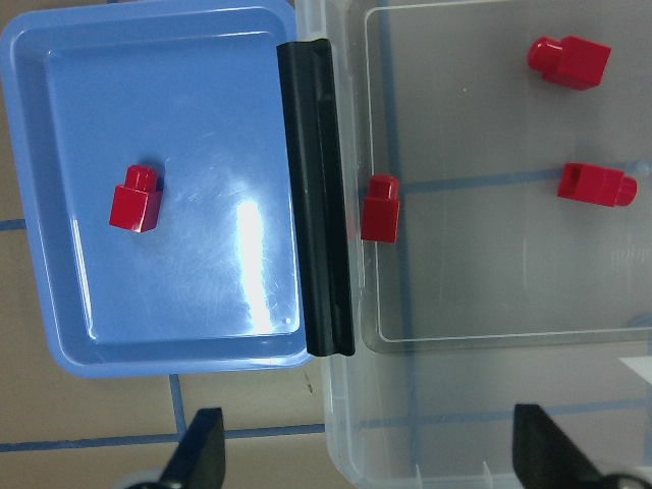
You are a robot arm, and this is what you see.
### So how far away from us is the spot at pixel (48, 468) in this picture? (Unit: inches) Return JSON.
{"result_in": 19.7}

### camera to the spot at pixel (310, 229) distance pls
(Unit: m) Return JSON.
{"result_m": 0.265}

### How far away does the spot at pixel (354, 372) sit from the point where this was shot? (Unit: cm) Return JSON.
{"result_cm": 29.8}

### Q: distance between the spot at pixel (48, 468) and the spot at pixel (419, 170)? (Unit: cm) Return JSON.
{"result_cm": 49.4}

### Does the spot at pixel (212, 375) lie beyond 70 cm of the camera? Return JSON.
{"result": false}

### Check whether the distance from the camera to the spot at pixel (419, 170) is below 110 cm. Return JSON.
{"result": true}

